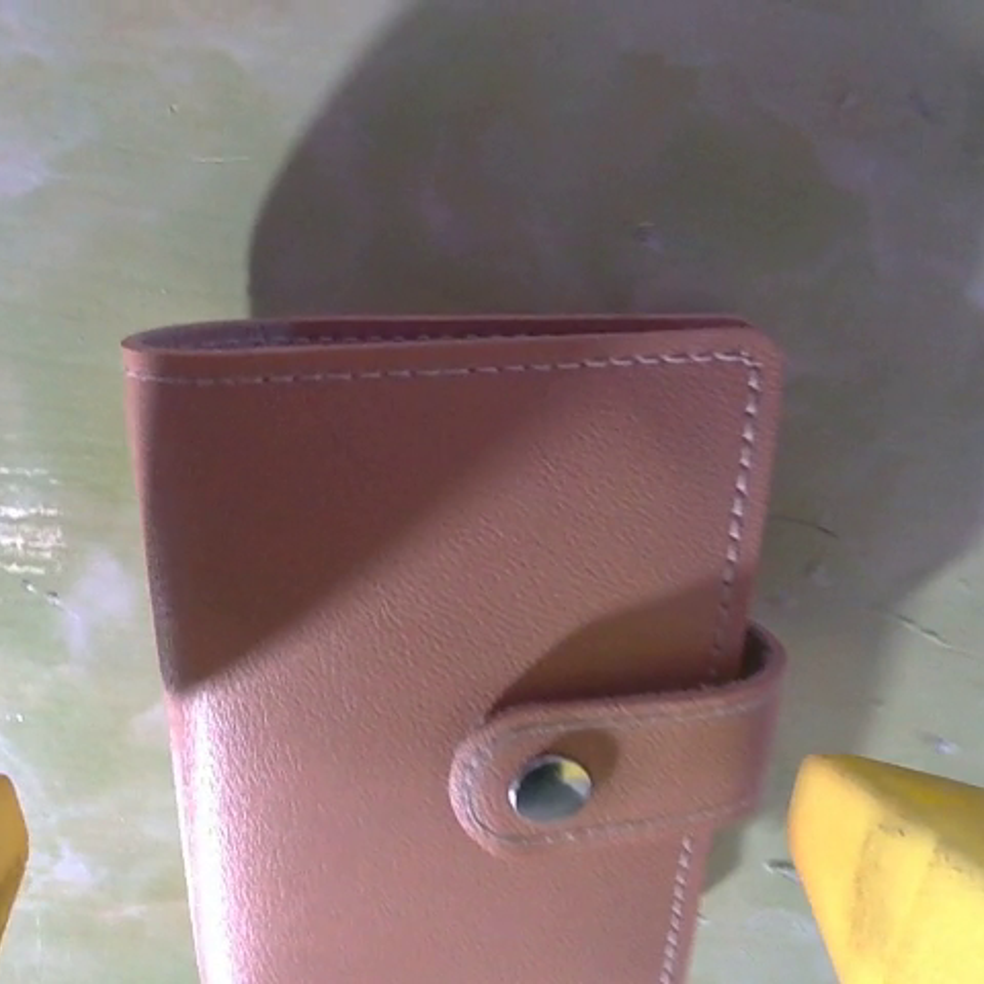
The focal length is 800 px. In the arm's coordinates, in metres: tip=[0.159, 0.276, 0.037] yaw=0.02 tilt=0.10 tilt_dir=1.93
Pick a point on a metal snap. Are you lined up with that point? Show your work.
Metal snap: at (552, 788)
Where the gripper would land: (406, 805)
Error right in the image ≈ 0.016 m
Error up in the image ≈ 0.004 m
Image right, in the arm's axes = (cos(yaw), sin(yaw)) = (cos(0.02), sin(0.02)) = (1.000, 0.020)
Image up, in the arm's axes = (-sin(yaw), cos(yaw)) = (-0.020, 1.000)
Move = error right × image right + error up × image up = 0.016 × (1.000, 0.020) + 0.004 × (-0.020, 1.000) = (0.016, 0.004) m
Target = tip + move = (0.159, 0.276) + (0.016, 0.004) = (0.175, 0.280) m
Length of the move = √(0.016² + 0.004²) = 0.016 m
Lined up (within 0.02 m)? 0.016 < 0.02, so yes
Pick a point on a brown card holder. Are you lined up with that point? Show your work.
Brown card holder: at (474, 685)
Where the gripper would land: (406, 805)
Error right in the image ≈ 0.007 m
Error up in the image ≈ 0.017 m
Image right, in the arm's axes = (cos(yaw), sin(yaw)) = (cos(0.02), sin(0.02)) = (1.000, 0.020)
Image up, in the arm's axes = (-sin(yaw), cos(yaw)) = (-0.020, 1.000)
Move = error right × image right + error up × image up = 0.007 × (1.000, 0.020) + 0.017 × (-0.020, 1.000) = (0.007, 0.017) m
Target = tip + move = (0.159, 0.276) + (0.007, 0.017) = (0.166, 0.293) m
Length of the move = √(0.007² + 0.017²) = 0.018 m
Lined up (within 0.02 m)? 0.018 < 0.02, so yes
